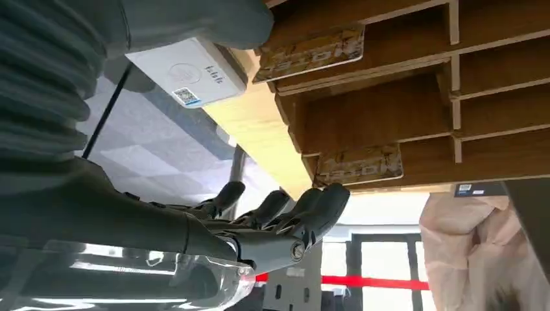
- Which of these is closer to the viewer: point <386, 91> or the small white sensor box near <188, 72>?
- The closer one is point <386, 91>.
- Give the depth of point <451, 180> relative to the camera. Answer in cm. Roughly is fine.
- Maybe 18 cm.
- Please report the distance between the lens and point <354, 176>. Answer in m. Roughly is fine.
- Somewhere near 0.17 m.
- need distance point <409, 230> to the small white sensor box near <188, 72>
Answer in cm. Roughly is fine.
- Approximately 340 cm.
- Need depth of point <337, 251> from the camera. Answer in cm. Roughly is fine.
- Roughly 336 cm from the viewpoint.
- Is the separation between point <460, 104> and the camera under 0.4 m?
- yes
